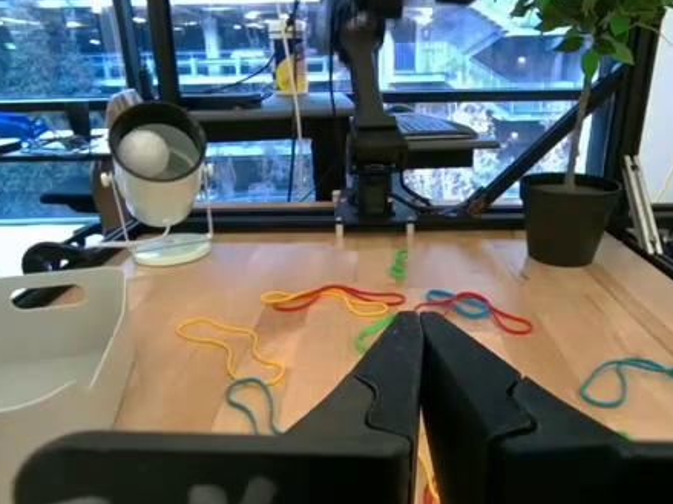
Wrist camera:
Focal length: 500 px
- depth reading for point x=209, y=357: 0.45 m.
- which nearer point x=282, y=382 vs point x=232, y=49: Point x=282, y=382.
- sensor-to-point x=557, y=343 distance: 0.44 m.
